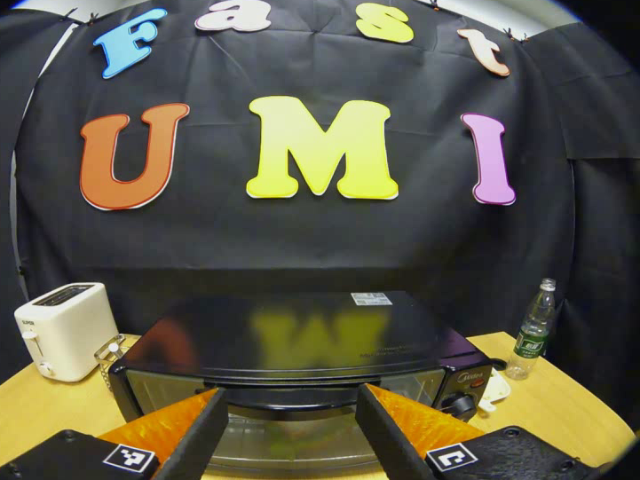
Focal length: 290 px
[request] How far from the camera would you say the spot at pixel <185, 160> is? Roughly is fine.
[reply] Roughly 58cm
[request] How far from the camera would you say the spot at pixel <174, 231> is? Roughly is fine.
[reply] Roughly 57cm
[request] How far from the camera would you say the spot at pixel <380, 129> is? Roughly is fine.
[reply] Roughly 66cm
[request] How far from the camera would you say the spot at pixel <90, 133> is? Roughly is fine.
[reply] Roughly 51cm
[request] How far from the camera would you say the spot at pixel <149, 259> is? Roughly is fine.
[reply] Roughly 56cm
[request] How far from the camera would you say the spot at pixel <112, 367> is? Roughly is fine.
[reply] Roughly 15cm
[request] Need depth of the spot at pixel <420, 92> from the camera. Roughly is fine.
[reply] Roughly 67cm
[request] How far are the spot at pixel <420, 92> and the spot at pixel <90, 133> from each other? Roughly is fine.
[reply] Roughly 90cm
